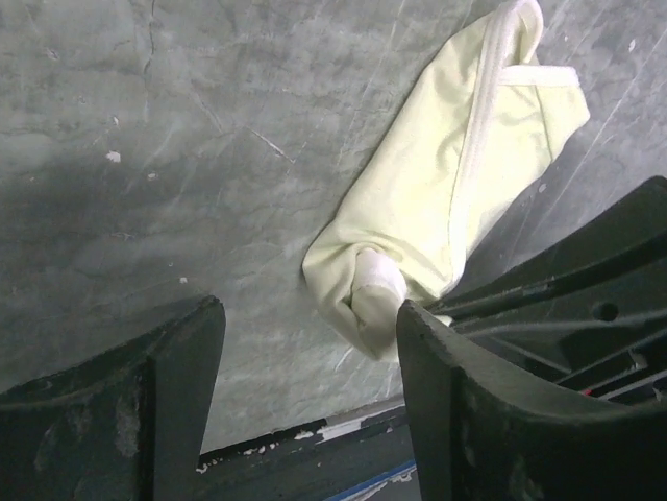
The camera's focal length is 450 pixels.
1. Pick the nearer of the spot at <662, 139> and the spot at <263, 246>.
The spot at <263, 246> is closer to the camera.
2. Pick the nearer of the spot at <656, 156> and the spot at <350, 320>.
The spot at <350, 320> is closer to the camera.
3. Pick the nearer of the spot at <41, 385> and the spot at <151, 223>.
The spot at <41, 385> is closer to the camera.
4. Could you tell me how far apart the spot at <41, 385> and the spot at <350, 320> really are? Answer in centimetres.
That's roughly 11 centimeters.
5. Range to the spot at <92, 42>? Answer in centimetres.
The depth is 10 centimeters.
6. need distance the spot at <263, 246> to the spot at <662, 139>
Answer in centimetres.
Roughly 35 centimeters.
